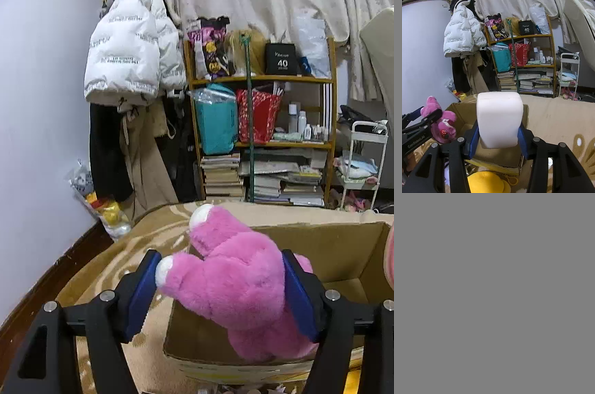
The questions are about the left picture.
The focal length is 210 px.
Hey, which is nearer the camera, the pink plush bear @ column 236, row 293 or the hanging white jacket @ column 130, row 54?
the pink plush bear

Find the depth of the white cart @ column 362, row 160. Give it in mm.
approximately 800 mm

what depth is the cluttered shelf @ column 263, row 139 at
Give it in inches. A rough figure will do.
approximately 37 in

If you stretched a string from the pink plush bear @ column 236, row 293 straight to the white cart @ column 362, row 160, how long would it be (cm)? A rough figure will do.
approximately 109 cm

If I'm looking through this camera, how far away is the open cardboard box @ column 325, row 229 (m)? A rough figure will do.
approximately 0.20 m

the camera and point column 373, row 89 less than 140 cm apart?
yes

